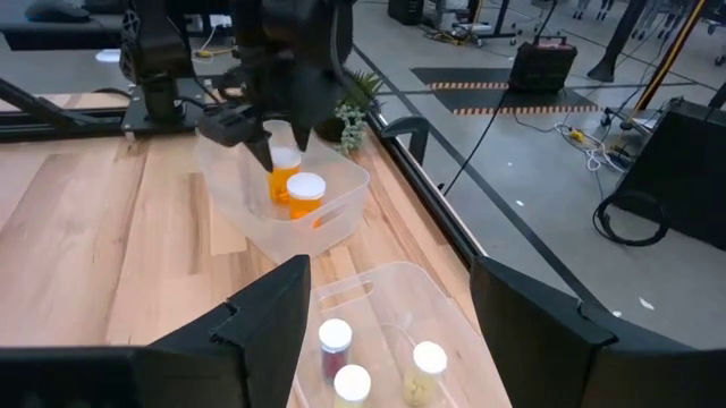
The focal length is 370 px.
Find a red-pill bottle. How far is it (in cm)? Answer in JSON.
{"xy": [334, 332], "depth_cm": 29.9}
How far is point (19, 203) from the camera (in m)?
0.471
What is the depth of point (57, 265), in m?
0.402
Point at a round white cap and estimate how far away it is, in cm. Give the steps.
Position in the image: (352, 383)
Opposite edges: (334, 383), (370, 383)
Size in pixels = 370 - 334 = 36 px
Physical size ≈ 2.7 cm
Depth = focal length · physical size / size in pixels = 370 · 2.7 / 36 = 27.8 cm
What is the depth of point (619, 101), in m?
3.291
